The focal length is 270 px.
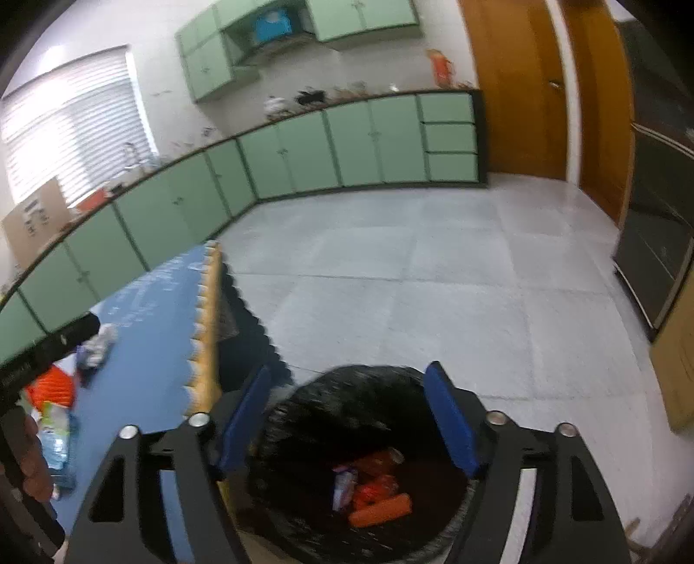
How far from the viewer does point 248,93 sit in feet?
7.180

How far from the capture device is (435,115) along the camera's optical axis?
148.6 centimetres

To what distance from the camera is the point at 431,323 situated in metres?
0.883

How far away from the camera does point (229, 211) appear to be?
85.17 inches

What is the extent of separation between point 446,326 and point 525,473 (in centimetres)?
55.0

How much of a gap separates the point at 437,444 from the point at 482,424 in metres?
0.418

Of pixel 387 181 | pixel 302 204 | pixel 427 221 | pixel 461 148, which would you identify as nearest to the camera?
pixel 427 221

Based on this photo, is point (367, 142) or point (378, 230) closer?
point (378, 230)

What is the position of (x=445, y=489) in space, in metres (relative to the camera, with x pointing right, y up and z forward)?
(0.178, -0.351, 0.364)

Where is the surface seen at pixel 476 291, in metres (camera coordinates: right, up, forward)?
(0.499, 0.016, 0.948)

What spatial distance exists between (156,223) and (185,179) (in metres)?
0.440

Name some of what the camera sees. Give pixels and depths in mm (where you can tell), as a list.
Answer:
- orange tube-shaped wrapper (382,510): 393 mm
- bin (304,417): 407 mm
- light blue packet (54,438)

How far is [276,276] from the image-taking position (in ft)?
4.377

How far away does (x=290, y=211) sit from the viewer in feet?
6.800

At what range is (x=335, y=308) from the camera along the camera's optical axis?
41.22 inches

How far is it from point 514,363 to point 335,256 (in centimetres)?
97.1

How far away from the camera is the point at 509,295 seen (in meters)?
0.892

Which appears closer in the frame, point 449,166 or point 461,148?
point 461,148
